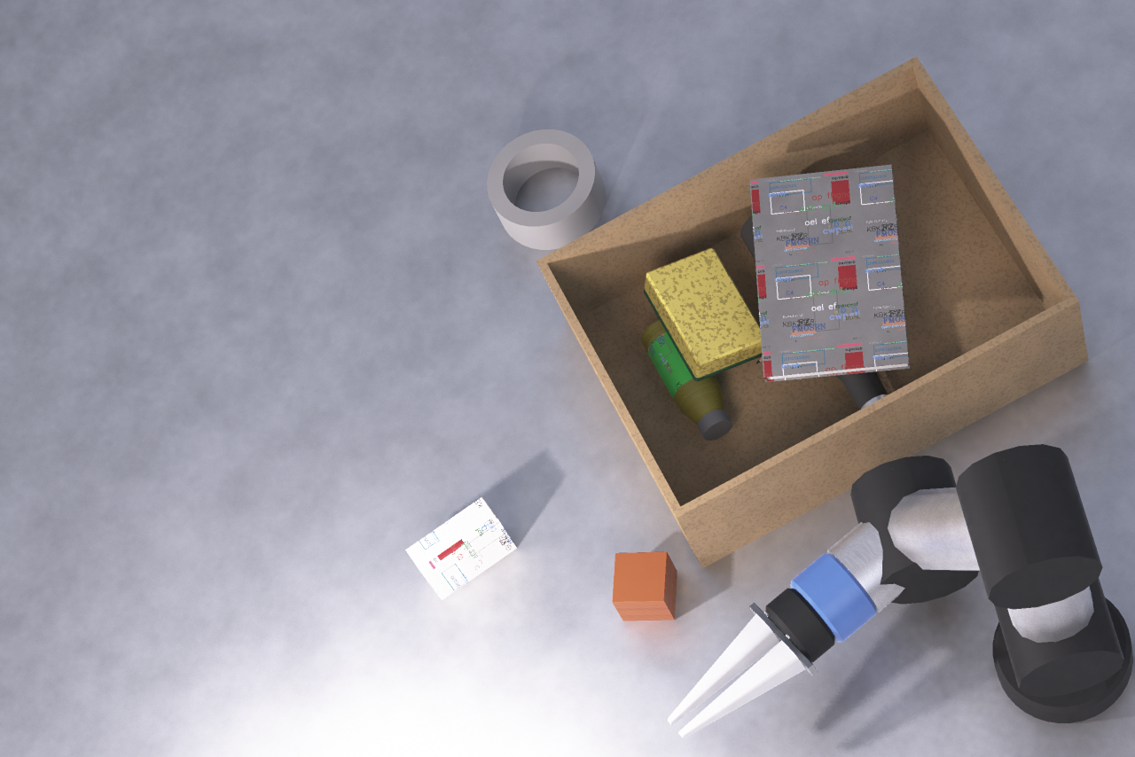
Depth estimate for the bottle seen at (684, 388), please. (in m)
Answer: 2.67
Let me know the depth of the sponge seen at (703, 314). (in m)
Answer: 2.67
depth from camera for pixel (821, 309)
(in m)
Answer: 2.61
Please tell me the depth of the block seen at (645, 586) as seen from the camera. (in m)
Answer: 2.59
Pixel (249, 465) — depth? (in m)
Answer: 2.79
i need the depth for pixel (878, 250)
(in m)
Answer: 2.62
